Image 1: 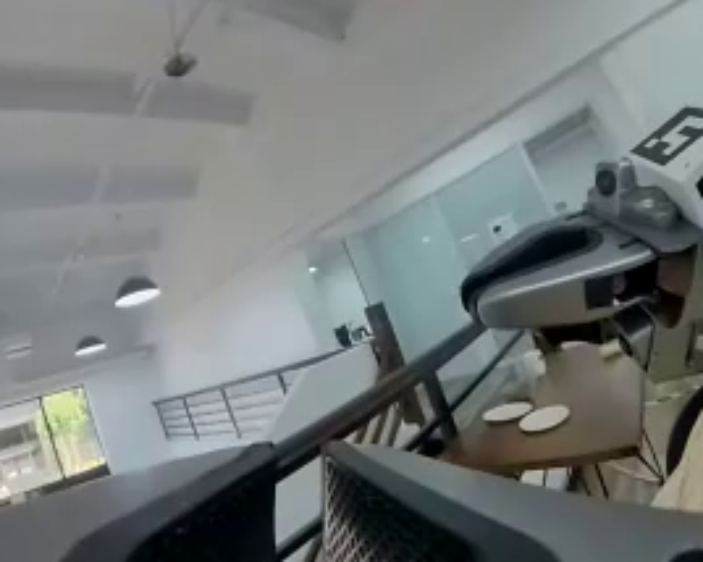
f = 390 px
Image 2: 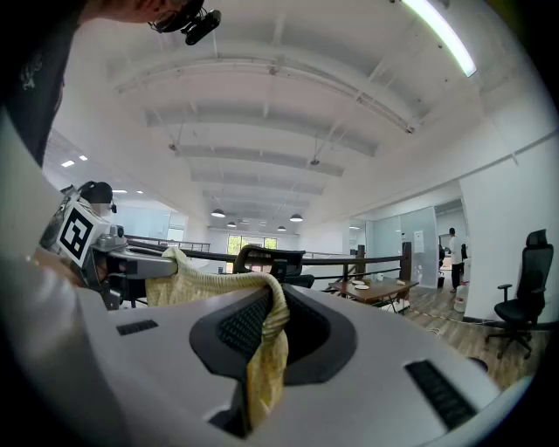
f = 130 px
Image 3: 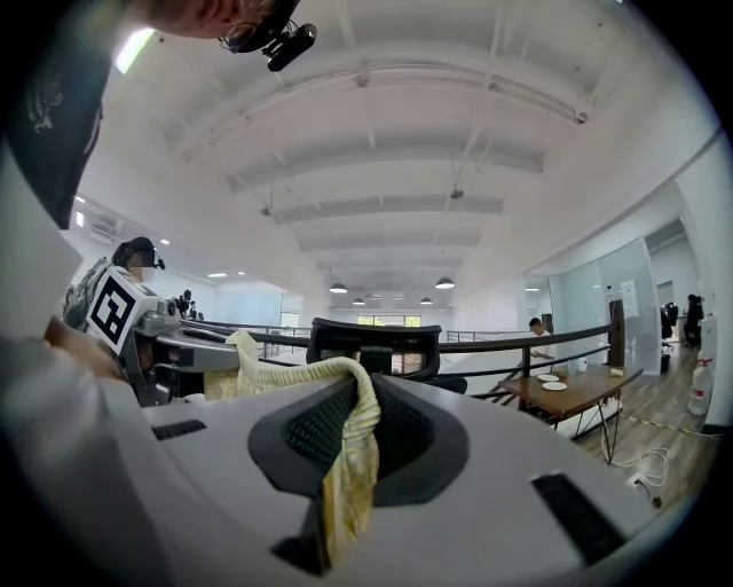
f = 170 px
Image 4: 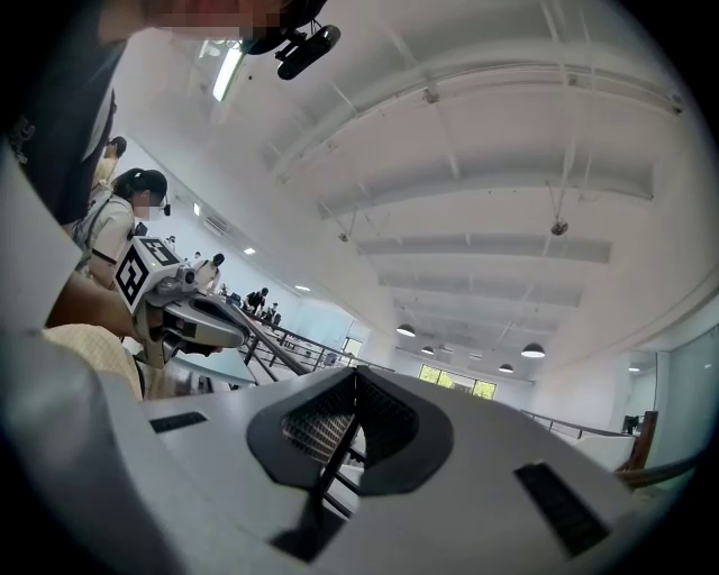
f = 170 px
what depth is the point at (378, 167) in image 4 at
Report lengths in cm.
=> approximately 236 cm
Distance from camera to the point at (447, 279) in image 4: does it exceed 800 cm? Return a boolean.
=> false
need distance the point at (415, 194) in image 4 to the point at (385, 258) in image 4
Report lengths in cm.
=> approximately 242 cm
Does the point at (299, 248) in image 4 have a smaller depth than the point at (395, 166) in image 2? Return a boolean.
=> false
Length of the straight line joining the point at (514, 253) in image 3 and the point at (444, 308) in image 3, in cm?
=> approximately 490 cm
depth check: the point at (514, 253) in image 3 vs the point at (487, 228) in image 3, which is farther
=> the point at (487, 228) in image 3
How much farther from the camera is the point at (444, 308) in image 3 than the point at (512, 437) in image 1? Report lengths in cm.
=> 647 cm
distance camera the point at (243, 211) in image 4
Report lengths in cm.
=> approximately 273 cm
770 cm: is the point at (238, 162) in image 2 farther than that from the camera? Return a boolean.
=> false
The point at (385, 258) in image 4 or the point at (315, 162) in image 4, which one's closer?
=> the point at (315, 162) in image 4
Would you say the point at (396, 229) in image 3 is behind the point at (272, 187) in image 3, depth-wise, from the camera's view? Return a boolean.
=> true
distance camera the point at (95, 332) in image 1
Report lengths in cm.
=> approximately 624 cm
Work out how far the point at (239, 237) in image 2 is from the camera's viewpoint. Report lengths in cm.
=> approximately 733 cm
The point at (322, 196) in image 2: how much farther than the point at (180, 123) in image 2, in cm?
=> approximately 360 cm
